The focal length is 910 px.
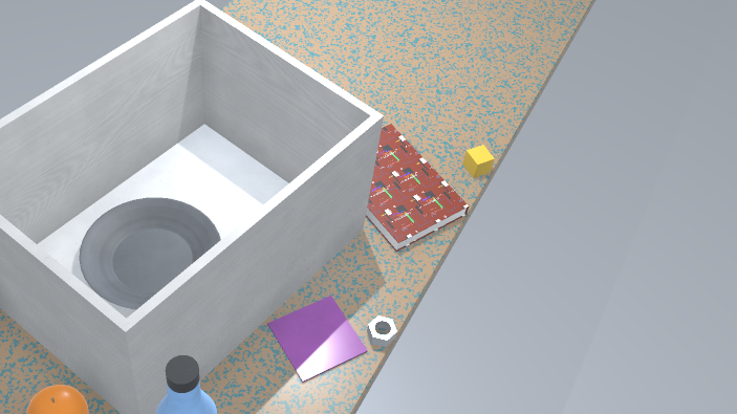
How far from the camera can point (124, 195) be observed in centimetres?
123.0

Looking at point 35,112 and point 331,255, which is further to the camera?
point 331,255

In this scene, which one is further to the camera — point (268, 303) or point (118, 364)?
point (268, 303)

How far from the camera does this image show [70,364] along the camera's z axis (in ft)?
3.441

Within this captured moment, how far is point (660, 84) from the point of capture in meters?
2.696

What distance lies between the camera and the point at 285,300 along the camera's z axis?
1.155 meters

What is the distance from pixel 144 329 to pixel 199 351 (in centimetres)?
15.0

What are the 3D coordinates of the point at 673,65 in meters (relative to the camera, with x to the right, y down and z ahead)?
(0.925, -0.429, 2.758)

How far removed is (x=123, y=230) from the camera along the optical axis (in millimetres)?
1184

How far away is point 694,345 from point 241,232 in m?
1.508

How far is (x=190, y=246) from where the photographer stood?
1.185m

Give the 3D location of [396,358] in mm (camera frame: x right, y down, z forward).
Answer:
(62, 336, 2007)

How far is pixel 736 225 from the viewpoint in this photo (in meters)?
2.374

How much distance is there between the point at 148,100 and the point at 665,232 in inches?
61.67

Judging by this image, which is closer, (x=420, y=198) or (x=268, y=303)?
(x=268, y=303)

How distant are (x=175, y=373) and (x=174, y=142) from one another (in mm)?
538

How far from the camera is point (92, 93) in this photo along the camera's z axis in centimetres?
108.9
